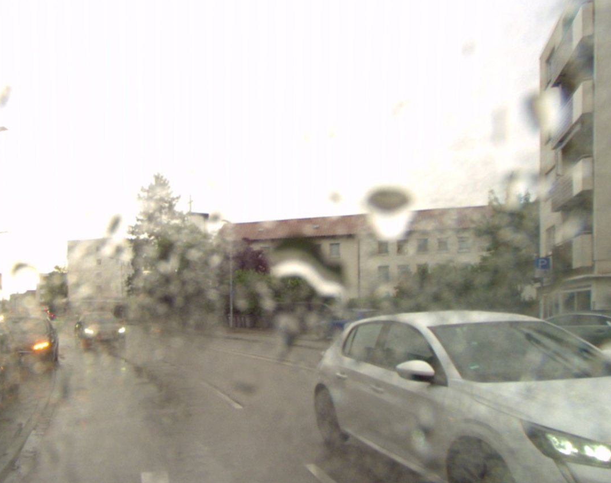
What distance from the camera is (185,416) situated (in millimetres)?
7622

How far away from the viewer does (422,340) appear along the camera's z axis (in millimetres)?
4633

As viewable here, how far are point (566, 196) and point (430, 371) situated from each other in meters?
24.2

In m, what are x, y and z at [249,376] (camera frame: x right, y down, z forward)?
(-1.39, 3.23, 12.24)

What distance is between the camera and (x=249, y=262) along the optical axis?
50.7 m

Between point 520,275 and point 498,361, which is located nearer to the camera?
point 498,361

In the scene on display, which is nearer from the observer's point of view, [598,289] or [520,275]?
[598,289]

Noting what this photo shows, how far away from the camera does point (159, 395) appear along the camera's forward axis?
9.59 meters

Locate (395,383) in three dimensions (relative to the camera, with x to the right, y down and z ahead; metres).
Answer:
(0.66, 1.10, 4.12)

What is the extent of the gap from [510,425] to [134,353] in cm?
1669

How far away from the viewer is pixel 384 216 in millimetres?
60721

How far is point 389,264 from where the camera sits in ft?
187

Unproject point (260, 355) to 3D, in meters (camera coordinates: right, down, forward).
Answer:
(-1.59, 3.82, 17.21)

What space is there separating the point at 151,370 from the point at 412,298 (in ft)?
88.8

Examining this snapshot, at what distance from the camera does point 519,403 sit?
3706mm

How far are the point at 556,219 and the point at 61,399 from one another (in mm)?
24651

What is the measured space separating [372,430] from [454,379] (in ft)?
2.68

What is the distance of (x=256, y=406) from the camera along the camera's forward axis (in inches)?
334

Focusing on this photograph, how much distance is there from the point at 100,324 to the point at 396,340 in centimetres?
1862

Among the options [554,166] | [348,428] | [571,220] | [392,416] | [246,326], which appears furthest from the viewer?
[246,326]

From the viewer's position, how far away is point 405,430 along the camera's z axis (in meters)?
4.15

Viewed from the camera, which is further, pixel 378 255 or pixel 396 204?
pixel 396 204

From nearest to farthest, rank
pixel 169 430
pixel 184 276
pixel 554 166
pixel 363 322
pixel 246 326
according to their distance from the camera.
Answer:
pixel 169 430, pixel 363 322, pixel 554 166, pixel 246 326, pixel 184 276
